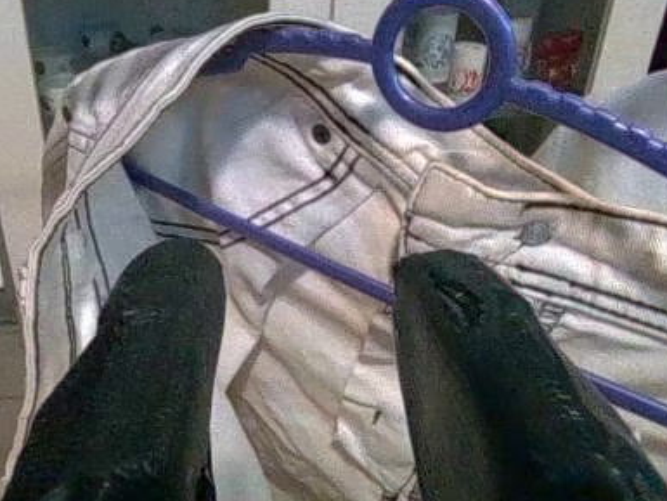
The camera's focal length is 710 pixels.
- Is the camera closer to the surface at (368, 163) than to the surface at (565, 425)?
- no
- Identify the one closer to the camera: the surface at (508, 215) or the surface at (146, 467).
- the surface at (146, 467)
- Between the surface at (149, 458) and the surface at (179, 151), which is at greater depth?
- the surface at (179, 151)
- Looking at this photo, what's the depth of the surface at (621, 285)? A rough figure will do. Say it as you would aloud.
- two hundred twenty-two millimetres
- Can you estimate how far the surface at (621, 285) is from the surface at (146, 467)? A rough figure will do. Say it as you would aloud.
- one hundred ninety-one millimetres
- What's the 3D distance the surface at (179, 151) to the surface at (368, 163)? A rough figure will do. Say it as you would aloud.
- seventy-two millimetres
